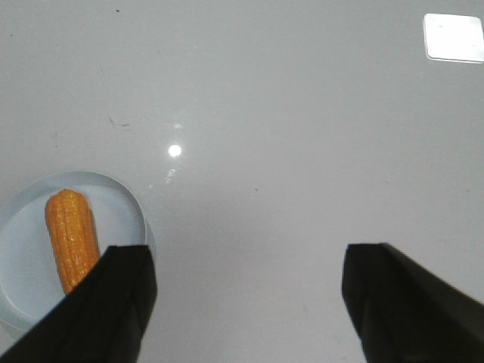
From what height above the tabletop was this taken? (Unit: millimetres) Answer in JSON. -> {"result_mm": 431}
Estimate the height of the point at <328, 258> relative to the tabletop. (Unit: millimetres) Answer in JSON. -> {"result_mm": 0}
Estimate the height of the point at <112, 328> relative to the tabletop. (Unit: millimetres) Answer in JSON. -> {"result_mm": 348}
